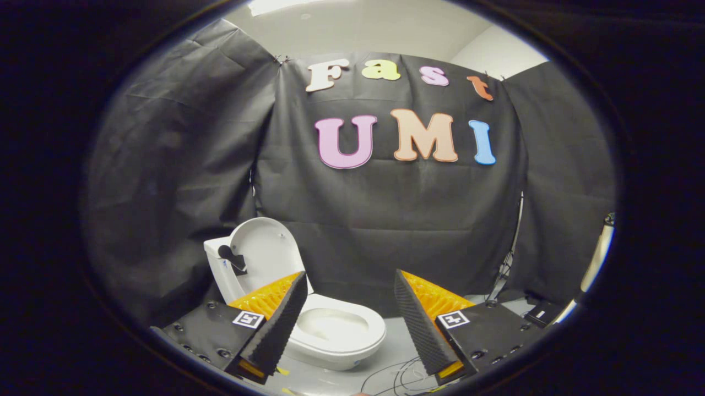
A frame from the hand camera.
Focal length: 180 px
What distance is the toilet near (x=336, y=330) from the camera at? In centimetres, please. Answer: approximately 50.3 centimetres
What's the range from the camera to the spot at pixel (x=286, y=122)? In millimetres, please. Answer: approximately 849 millimetres
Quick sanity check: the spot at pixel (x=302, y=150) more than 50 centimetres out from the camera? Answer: yes
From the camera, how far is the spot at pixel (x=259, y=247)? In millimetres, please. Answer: approximately 566 millimetres
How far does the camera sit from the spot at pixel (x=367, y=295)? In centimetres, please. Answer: approximately 85.9 centimetres
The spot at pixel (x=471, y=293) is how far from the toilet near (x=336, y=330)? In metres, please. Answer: approximately 0.897 metres
